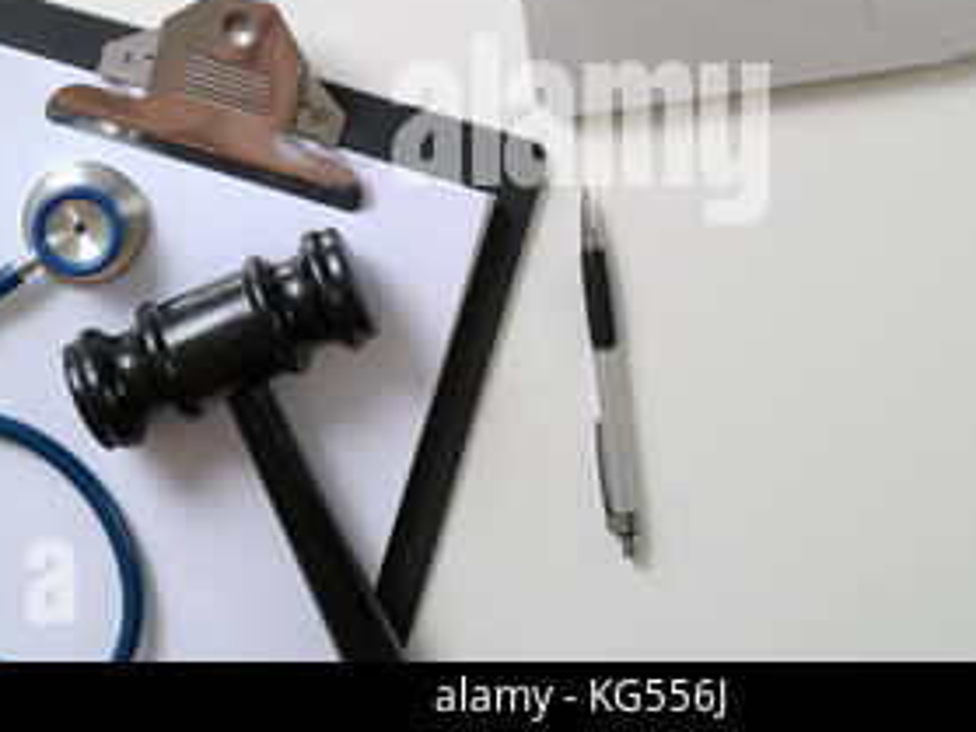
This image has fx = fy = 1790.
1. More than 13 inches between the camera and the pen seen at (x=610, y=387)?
yes
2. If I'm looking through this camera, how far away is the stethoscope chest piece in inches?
Estimated at 26.6 inches.
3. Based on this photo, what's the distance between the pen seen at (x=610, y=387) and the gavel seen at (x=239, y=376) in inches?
My estimate is 5.6 inches.
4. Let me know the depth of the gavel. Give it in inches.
I'd estimate 25.7 inches.
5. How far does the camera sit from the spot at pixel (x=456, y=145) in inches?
27.3 inches from the camera.
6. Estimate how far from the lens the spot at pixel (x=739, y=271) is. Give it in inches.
I'd say 27.5 inches.
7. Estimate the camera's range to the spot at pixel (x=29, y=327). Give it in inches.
About 27.1 inches from the camera.
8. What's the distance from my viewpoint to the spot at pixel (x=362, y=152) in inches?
It's roughly 27.1 inches from the lens.
